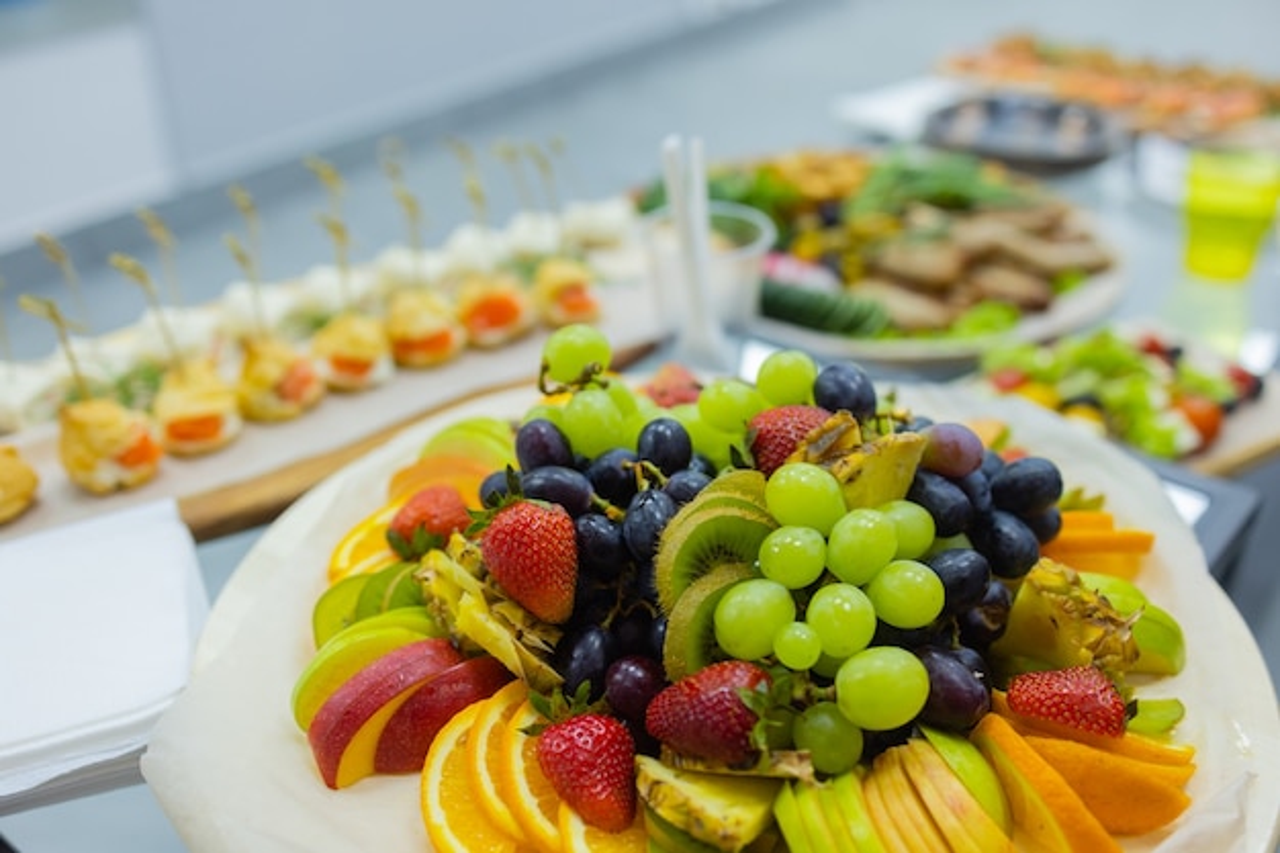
1. camera to the citrus slice at (493, 755) distance pls
66 centimeters
2. Does the yellow fruit wedge at (1119, 784) measure less than 1 centimeter from side to side? Write 1 for yes and 0 for no.
0
3. Compute the real length of the red apple skin slice at (371, 708).
7 centimeters
4. Work out how far the white ceramic plate at (951, 350) is from the red apple skin slice at (371, 708).
69 centimeters
5. Can you estimate how far the yellow fruit wedge at (1119, 784) is from the apple slice at (354, 661)?
29 centimeters
